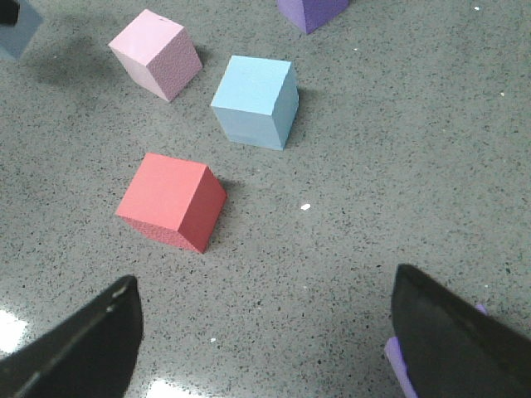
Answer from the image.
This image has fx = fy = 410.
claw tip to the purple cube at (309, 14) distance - 39.9 cm.
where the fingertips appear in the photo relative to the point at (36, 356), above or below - Above.
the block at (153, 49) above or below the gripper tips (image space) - Above.
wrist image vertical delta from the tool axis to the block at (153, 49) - Up by 5.8 cm.
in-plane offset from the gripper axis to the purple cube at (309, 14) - Right by 4.4 cm and up by 9.2 cm.
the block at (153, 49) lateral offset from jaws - Left by 11.7 cm.
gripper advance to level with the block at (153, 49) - 34.3 cm.
